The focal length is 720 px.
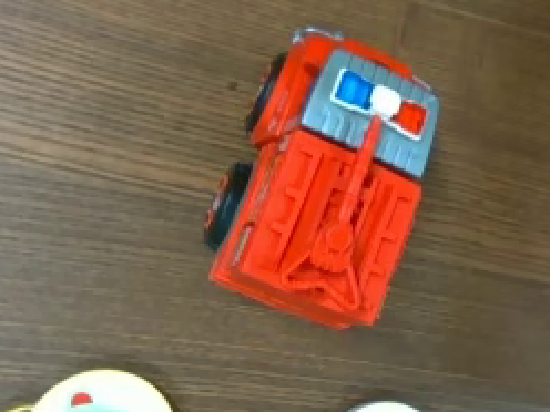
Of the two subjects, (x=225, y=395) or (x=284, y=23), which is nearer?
(x=225, y=395)

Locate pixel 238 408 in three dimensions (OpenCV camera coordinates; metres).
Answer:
(-0.013, 0.076, 0.267)

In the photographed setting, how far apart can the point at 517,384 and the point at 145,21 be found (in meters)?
0.206

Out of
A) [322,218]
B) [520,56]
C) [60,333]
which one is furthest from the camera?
[520,56]

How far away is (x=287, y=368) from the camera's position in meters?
0.272

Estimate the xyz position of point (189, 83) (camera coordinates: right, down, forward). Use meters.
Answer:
(-0.030, -0.045, 0.279)

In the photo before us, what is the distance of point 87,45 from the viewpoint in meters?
0.274

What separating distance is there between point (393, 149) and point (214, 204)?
0.225 ft

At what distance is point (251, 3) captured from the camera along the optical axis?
11.35 inches

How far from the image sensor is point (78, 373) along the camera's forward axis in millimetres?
251

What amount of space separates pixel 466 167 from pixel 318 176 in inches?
4.27

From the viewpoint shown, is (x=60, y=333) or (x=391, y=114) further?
(x=60, y=333)

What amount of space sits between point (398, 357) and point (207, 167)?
105 millimetres

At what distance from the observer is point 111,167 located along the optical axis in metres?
0.270

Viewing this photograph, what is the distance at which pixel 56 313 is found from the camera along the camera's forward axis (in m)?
0.260

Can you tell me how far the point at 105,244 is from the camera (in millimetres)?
266

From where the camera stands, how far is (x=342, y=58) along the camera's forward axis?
8.70 inches

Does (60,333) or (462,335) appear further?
(462,335)

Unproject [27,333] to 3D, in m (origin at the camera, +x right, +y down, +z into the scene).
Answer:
(-0.084, 0.044, 0.257)

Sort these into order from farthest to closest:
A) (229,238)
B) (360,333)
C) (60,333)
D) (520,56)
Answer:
1. (520,56)
2. (360,333)
3. (60,333)
4. (229,238)

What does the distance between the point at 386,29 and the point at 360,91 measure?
0.093 m

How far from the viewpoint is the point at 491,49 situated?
30.6cm

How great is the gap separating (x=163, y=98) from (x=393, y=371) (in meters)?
0.136
